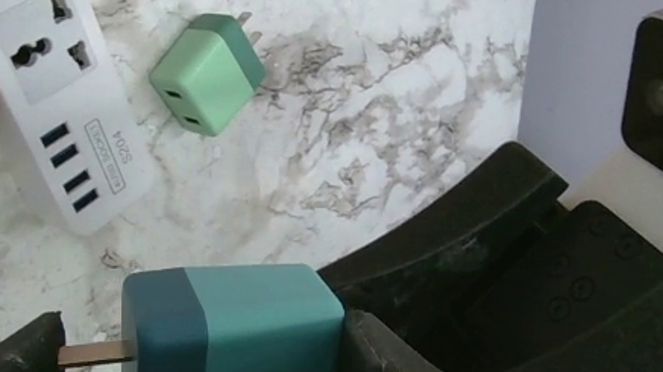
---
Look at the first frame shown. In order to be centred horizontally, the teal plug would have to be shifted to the right.
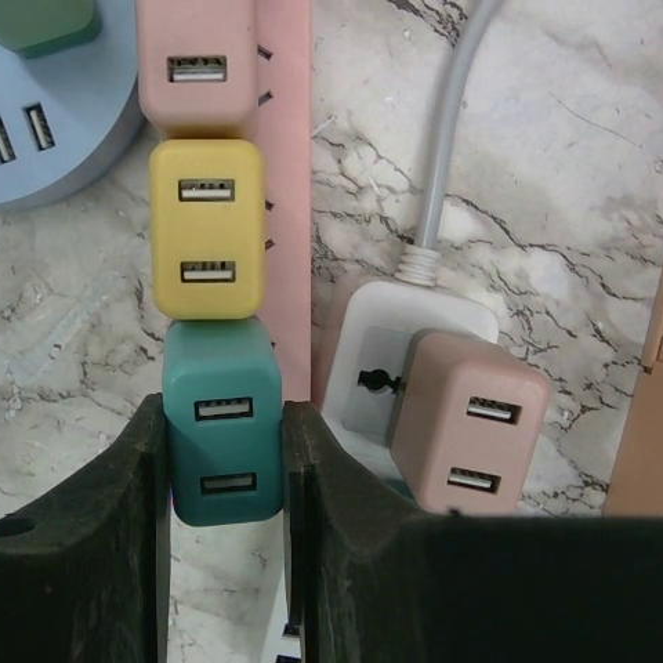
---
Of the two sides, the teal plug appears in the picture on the left.
